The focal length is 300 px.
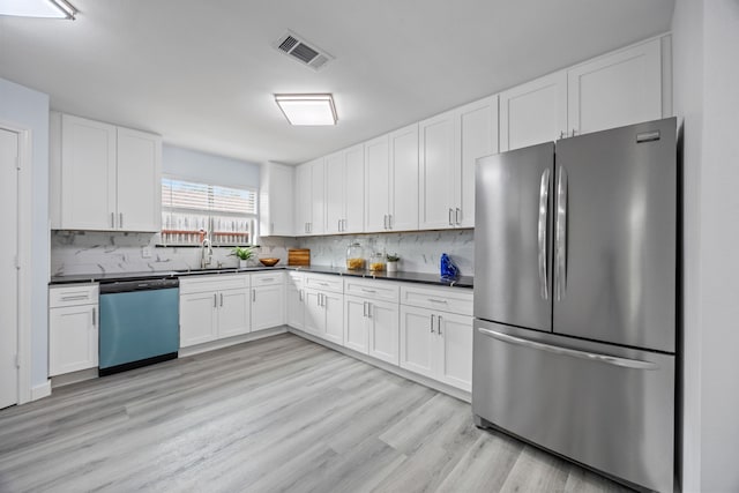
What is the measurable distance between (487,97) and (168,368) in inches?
159

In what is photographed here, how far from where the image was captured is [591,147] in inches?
63.1

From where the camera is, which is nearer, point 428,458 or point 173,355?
point 428,458

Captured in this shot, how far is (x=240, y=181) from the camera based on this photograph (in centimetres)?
457

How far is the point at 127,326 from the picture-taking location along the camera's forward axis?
295cm

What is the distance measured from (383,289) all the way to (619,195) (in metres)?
1.98

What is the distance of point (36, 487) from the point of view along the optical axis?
1528 millimetres

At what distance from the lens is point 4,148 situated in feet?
7.48

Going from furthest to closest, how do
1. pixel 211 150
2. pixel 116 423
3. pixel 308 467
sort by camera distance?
1. pixel 211 150
2. pixel 116 423
3. pixel 308 467

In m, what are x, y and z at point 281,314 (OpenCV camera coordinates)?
(-1.27, 0.98, 4.25)

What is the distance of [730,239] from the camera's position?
1075 millimetres

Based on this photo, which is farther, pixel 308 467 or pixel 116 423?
pixel 116 423

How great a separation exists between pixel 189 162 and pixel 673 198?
481 centimetres

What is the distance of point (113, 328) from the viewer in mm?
2869

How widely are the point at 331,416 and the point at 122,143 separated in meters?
3.56

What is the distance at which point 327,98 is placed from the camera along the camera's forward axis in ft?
8.31

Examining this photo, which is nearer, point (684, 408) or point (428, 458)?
point (684, 408)

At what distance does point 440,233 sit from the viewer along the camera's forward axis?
333cm

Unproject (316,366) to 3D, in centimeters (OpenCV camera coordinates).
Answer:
(-55, 126, 309)

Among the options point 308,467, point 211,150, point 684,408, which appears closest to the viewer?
point 684,408

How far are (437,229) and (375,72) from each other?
1.49m

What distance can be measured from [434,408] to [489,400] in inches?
19.9

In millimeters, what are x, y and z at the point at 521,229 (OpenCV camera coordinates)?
(948, -108, 1847)
